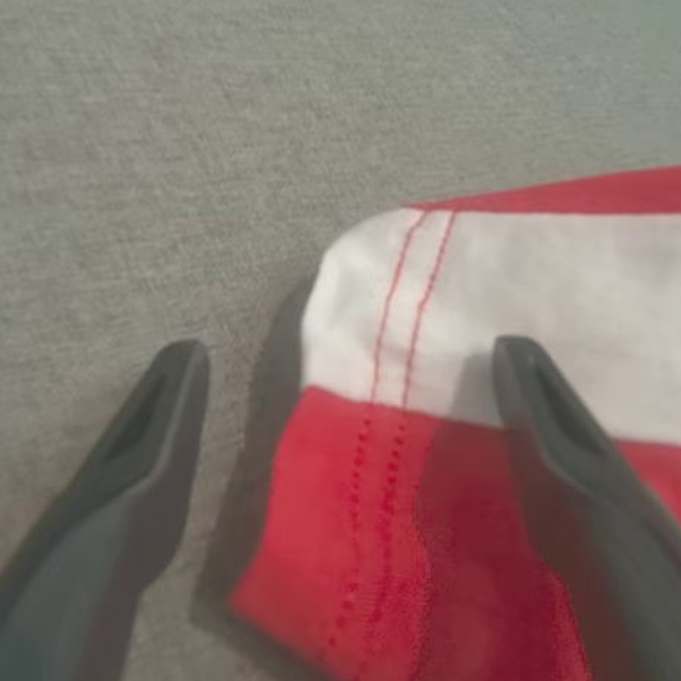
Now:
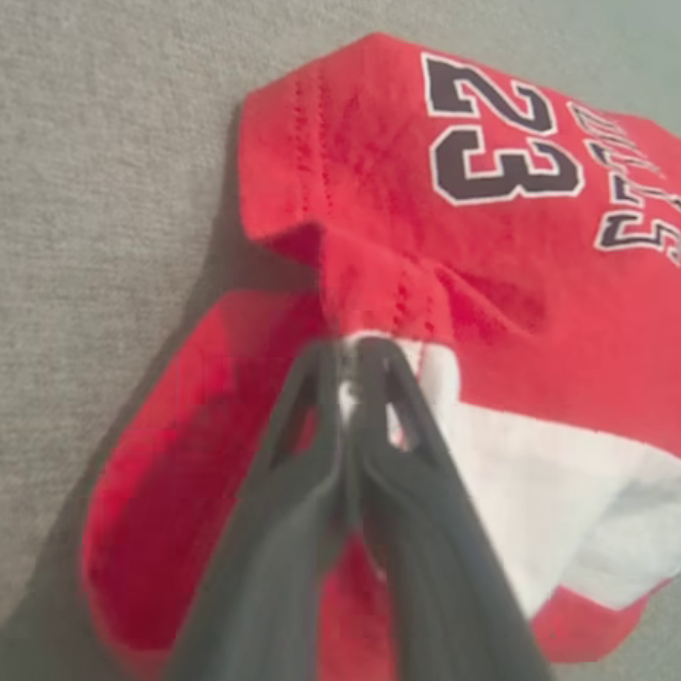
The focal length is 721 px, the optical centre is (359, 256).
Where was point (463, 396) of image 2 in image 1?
out of view
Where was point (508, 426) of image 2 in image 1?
out of view
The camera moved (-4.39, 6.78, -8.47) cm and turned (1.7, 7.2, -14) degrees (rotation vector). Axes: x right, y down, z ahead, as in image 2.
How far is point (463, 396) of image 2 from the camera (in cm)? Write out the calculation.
Same point in image 1: out of view, so can't triangulate
Depth ≈ 12.6 cm
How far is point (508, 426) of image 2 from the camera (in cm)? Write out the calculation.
Same point in image 1: out of view, so can't triangulate
Depth ≈ 12.8 cm
